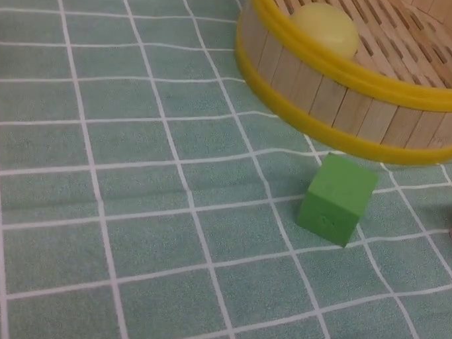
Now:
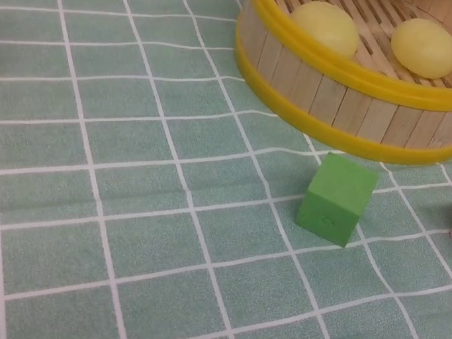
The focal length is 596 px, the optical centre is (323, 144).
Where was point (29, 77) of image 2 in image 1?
[31, 78]
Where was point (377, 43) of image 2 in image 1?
[377, 44]
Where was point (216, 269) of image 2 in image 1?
[217, 269]
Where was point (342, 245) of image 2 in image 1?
[342, 246]
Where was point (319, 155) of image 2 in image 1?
[320, 156]
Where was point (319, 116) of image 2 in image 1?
[319, 117]
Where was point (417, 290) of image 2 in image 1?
[417, 289]
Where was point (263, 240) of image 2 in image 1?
[264, 240]
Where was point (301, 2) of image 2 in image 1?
[301, 3]
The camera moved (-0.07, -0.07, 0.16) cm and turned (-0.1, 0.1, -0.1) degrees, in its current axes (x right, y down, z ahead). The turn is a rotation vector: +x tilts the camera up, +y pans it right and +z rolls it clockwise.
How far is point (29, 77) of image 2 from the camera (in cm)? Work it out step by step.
Same point in image 1: (31, 78)
Lens distortion: small
With the camera's turn undone = (31, 78) rotated by (0.1, -0.1, 0.1) degrees = (30, 76)
Disparity in x = 30 - 29 = 1 px, too small to triangulate
Depth by eye: about 36.9 cm
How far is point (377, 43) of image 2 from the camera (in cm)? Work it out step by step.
Same point in image 1: (377, 44)
Lens distortion: small
With the camera's turn undone = (377, 44) rotated by (0.1, -0.1, 0.1) degrees = (376, 43)
Disparity in x = 376 - 377 = -1 px, too small to triangulate
Depth by eye: about 49.4 cm
